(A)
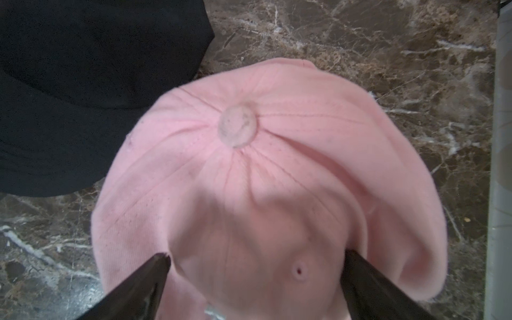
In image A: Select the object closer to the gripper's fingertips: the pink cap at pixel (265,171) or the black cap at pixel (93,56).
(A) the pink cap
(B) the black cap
A
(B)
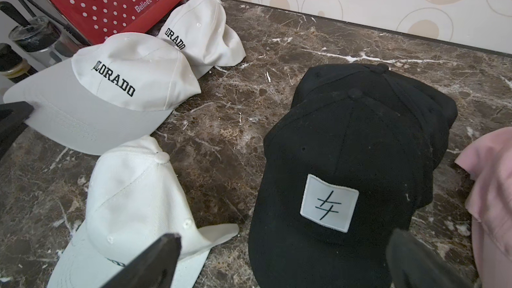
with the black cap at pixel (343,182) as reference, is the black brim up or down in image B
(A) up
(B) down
B
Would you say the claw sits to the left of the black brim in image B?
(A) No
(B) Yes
B
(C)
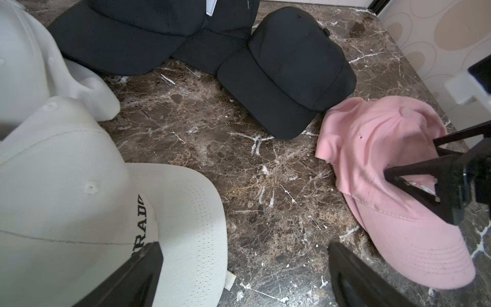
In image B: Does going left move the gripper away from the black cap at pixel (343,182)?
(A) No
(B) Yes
B
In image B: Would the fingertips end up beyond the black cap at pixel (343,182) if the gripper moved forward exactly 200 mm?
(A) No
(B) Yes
B
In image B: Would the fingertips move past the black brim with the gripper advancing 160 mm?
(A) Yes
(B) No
A
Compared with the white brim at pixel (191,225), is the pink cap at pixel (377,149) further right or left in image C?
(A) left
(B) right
B
